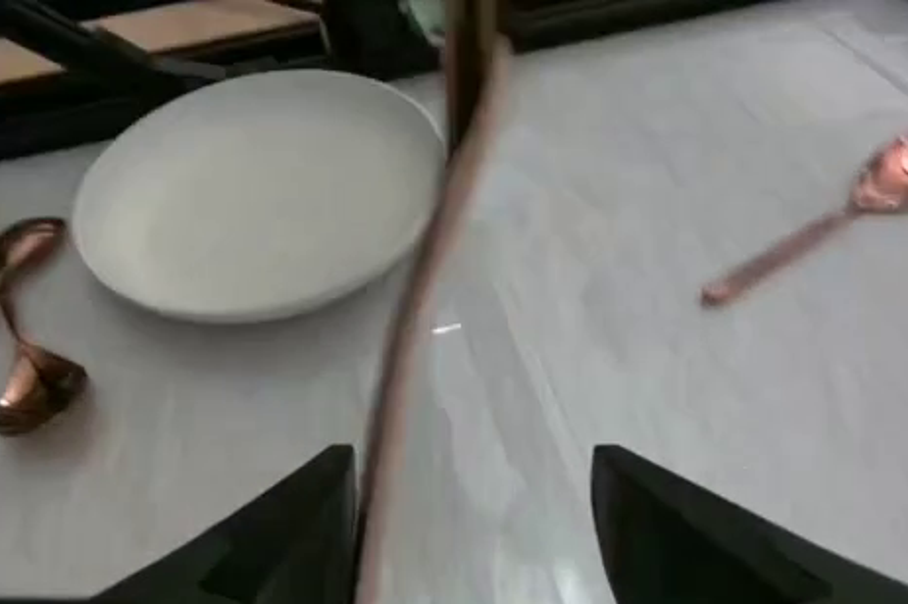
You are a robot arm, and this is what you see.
Prompt: To look directly at the copper spoon at (x=46, y=385), should a person sharing the camera's viewpoint turn left or right? Return JSON.
Response: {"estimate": "left"}

Prompt: Imagine wiping the image blank with a sideways stroke beginning at the left border. Does the plate at (x=253, y=202) vanish ahead of the centre point? Return JSON.
Response: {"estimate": "yes"}

